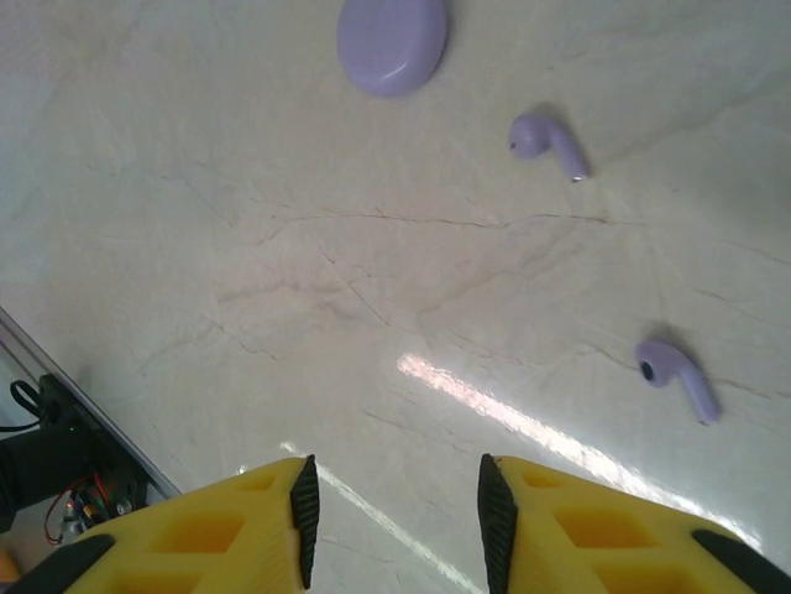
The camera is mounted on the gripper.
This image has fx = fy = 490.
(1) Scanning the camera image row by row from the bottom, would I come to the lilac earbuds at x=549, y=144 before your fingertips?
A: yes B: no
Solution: B
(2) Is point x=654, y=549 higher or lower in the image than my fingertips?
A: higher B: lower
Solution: B
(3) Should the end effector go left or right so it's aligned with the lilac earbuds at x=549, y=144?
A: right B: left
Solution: A
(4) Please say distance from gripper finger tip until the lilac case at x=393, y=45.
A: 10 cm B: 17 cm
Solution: B
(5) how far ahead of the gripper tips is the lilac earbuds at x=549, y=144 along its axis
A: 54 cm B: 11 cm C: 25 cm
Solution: B
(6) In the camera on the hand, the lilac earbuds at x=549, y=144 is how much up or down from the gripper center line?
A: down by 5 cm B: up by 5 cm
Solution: B
